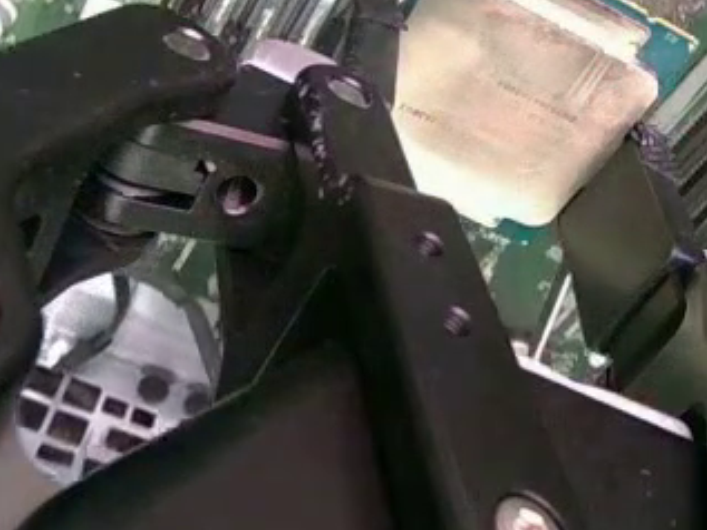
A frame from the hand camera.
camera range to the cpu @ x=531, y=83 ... 0.137 m
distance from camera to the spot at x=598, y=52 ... 0.132 m
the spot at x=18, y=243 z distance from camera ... 0.071 m
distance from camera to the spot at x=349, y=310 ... 0.084 m
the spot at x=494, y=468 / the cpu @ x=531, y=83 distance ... 0.085 m
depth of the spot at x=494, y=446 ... 0.068 m
